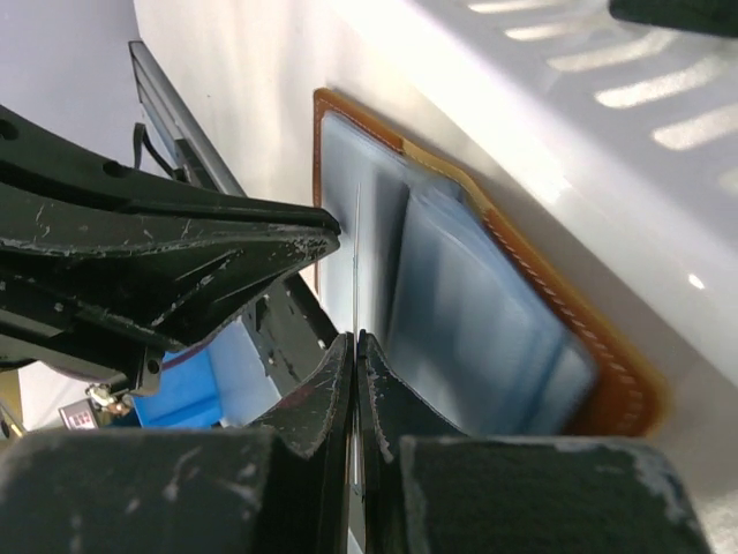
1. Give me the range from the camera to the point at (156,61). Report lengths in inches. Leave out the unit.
18.7
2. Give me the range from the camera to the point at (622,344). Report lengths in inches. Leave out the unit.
3.6
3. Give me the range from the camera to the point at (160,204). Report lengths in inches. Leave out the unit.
6.2
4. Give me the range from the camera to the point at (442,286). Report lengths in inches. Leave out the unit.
5.1
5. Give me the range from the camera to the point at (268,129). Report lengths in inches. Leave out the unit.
9.5
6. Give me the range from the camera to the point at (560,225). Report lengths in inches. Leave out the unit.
4.1
